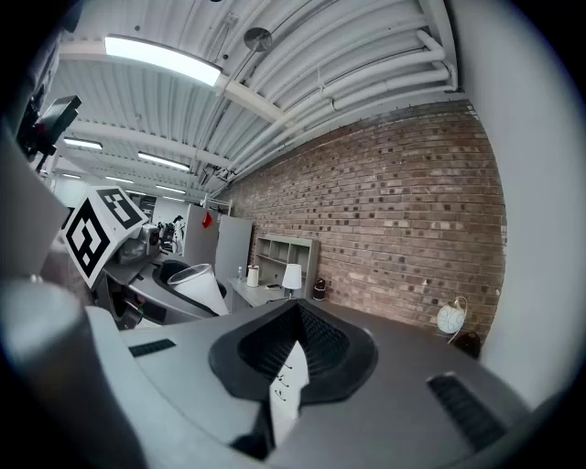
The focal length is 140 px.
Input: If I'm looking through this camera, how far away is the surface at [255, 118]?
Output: 155.1 centimetres
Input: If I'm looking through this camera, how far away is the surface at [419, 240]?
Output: 70.7 centimetres
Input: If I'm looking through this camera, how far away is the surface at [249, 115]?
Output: 150.5 centimetres
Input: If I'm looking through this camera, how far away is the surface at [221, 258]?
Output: 170.0 centimetres
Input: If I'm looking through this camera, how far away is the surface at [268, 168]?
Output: 209.6 centimetres
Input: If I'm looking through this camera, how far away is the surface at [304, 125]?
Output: 124.6 centimetres
